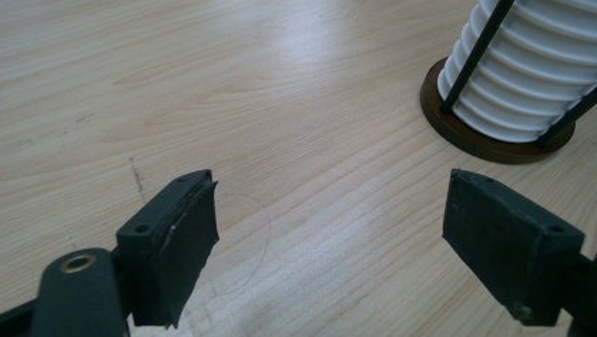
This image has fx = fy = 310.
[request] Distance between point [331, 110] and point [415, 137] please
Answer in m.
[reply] about 0.063 metres
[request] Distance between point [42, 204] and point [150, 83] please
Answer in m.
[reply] about 0.112 metres
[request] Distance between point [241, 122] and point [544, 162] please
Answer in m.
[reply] about 0.211 metres
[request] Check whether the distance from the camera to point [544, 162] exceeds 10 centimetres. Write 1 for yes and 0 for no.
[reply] 1
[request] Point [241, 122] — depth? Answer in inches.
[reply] about 8.7 inches
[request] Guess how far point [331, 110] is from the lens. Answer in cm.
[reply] about 22.9 centimetres
